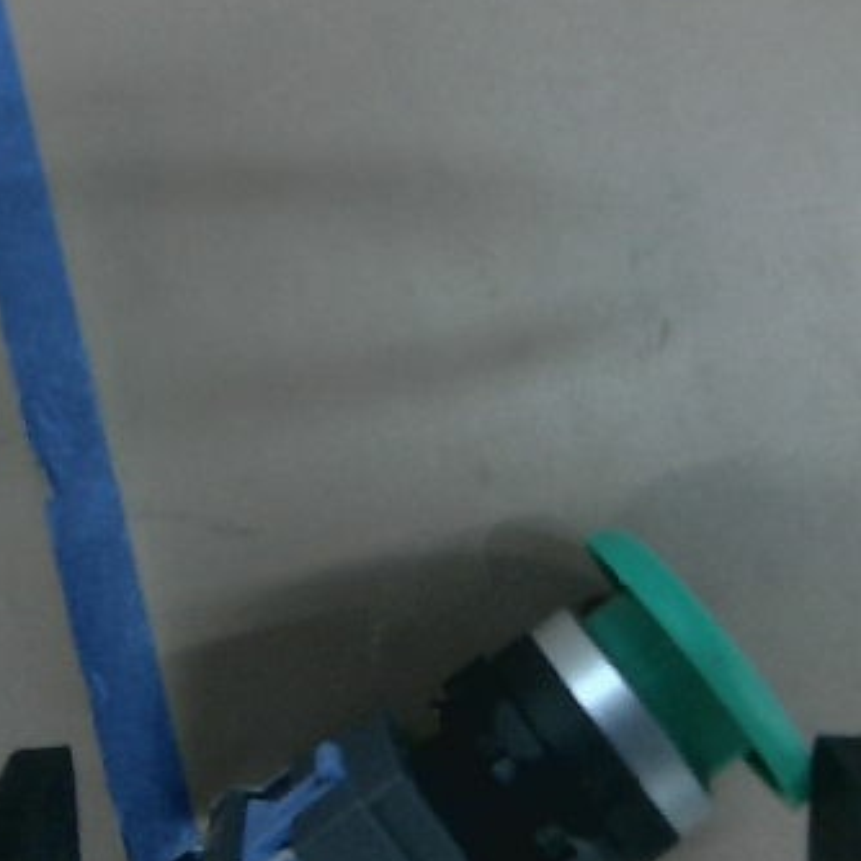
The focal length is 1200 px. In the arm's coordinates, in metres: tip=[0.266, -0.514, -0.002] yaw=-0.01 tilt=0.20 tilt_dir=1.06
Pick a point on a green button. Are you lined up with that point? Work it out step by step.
Green button: at (537, 748)
Spot straight below the gripper: (430, 771)
Gap right in the image ≈ 0.010 m
Gap up in the image ≈ 0.007 m
Image right, in the arm's axes = (cos(yaw), sin(yaw)) = (cos(-0.01), sin(-0.01)) = (1.000, -0.010)
Image up, in the arm's axes = (-sin(yaw), cos(yaw)) = (0.010, 1.000)
Move = gap right × image right + gap up × image up = 0.010 × (1.000, -0.010) + 0.007 × (0.010, 1.000) = (0.010, 0.007) m
Goal = tip + move = (0.266, -0.514) + (0.010, 0.007) = (0.276, -0.507) m
Distance to move = √(0.010² + 0.007²) = 0.012 m
Lined up (within 0.02 m)? 0.012 < 0.02, so yes
